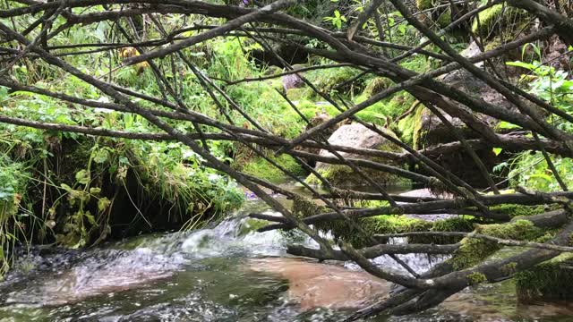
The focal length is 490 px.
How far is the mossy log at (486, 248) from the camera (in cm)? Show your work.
Edges: (448, 260), (533, 223)
Physical size ≈ 29.0 cm
Size in pixels = √((533 - 448)² + (260 - 223)²) = 93 px
Distance from the camera = focal length × physical size / size in pixels = 490 × 29.0 / 93 = 152.8 cm
